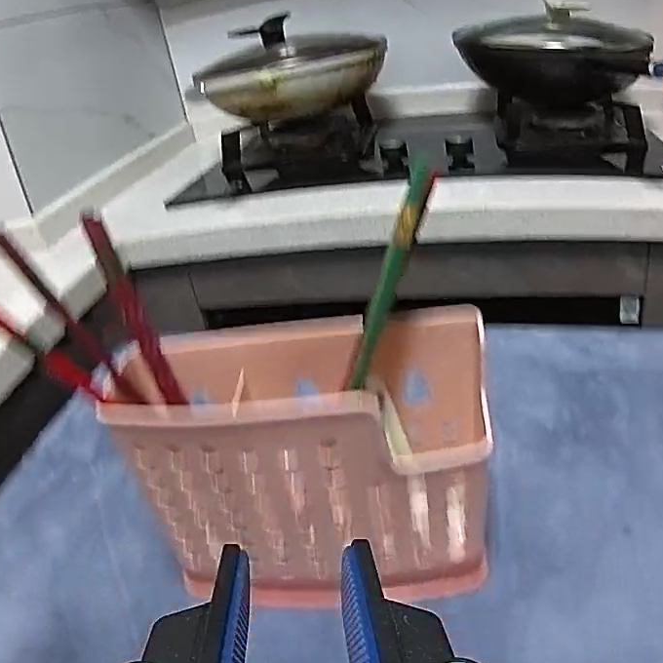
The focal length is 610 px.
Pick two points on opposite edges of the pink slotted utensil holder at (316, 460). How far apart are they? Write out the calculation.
Actual size ≈ 18.0 cm
Edge pixels: (138, 481), (494, 444)
Size in pixels = √((494 − 138)² + (481 − 444)²) = 358 px
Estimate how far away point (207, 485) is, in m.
0.301
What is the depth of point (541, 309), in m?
0.704
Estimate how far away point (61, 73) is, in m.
0.817
